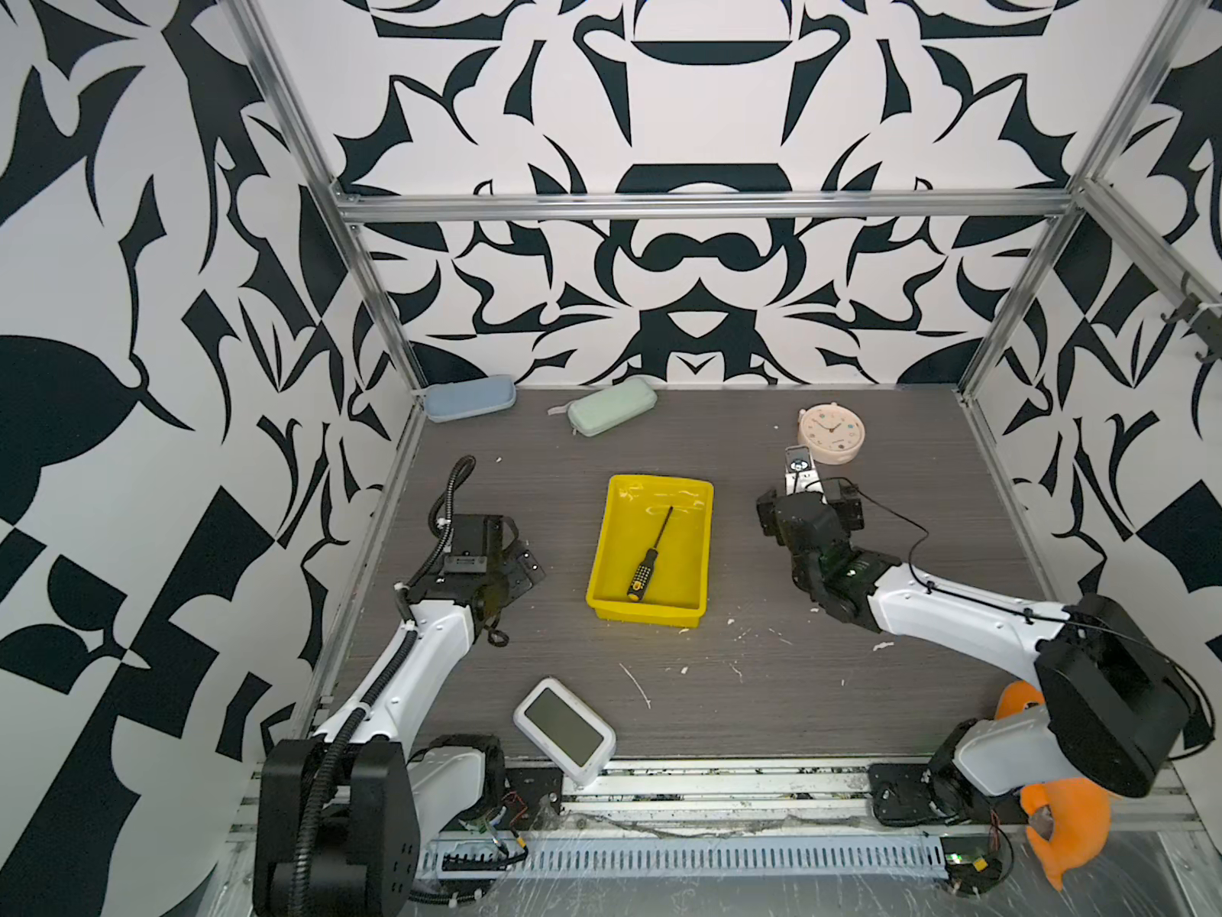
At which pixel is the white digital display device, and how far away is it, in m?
(555, 725), 0.772 m
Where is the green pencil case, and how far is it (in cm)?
(596, 413), 116.7 cm
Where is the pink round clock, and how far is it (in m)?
(829, 433), 1.124 m
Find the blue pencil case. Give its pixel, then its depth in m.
(448, 402), 1.188 m
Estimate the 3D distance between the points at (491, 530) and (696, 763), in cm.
42.3
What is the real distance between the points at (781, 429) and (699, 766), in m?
0.63
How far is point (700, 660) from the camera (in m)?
0.88
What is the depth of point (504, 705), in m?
0.80
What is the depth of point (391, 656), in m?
0.51
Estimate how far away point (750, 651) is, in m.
0.89
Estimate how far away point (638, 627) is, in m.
0.91
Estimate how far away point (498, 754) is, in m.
0.68
